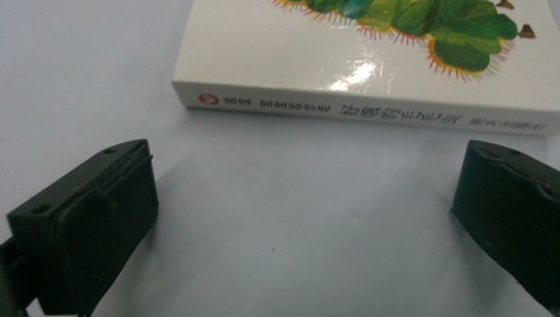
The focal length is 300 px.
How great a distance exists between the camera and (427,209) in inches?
3.69

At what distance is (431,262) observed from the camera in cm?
8.8

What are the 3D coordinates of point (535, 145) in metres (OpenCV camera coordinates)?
(0.088, -0.005, 0.103)

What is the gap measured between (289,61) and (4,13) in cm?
12.2

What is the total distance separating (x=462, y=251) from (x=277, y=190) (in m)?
0.058

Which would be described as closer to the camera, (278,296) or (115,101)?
(278,296)

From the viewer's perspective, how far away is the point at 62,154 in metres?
0.100

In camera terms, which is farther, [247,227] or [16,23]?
[16,23]

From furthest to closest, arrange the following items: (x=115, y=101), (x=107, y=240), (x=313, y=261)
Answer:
(x=115, y=101), (x=313, y=261), (x=107, y=240)

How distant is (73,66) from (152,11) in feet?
0.124

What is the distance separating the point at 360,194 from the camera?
96 mm

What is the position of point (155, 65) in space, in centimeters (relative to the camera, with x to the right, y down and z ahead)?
(-4.7, -3.5, 11.5)

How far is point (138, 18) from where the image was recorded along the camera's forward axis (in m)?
0.124

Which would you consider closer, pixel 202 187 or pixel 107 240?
pixel 107 240

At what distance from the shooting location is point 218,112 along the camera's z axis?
107 mm

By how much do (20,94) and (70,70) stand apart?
18 mm

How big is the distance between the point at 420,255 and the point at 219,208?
0.061 meters

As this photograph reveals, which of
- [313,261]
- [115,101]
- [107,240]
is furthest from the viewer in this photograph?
[115,101]

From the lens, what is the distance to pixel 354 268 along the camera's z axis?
87mm

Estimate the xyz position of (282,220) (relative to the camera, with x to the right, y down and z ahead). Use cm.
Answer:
(0.1, 1.9, 9.2)

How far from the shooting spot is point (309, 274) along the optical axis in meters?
0.086

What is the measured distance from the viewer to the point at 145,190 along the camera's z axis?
0.077 m
